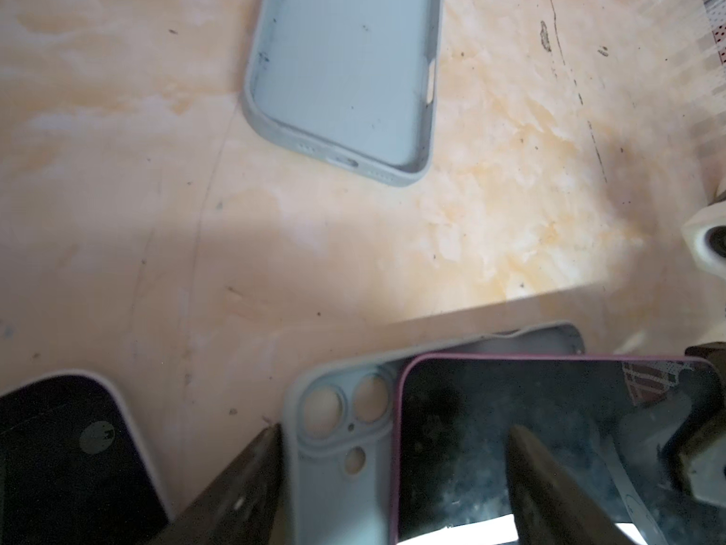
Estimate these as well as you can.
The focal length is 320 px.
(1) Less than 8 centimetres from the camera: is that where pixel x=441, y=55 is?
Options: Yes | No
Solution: No
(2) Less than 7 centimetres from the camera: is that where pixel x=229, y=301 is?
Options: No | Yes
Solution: No
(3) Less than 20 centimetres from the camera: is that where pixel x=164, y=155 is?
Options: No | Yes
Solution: Yes
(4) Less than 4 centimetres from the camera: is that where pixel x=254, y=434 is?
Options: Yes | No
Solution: No
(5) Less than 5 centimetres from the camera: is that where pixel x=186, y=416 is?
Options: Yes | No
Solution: No
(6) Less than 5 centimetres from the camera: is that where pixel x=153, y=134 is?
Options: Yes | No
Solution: No
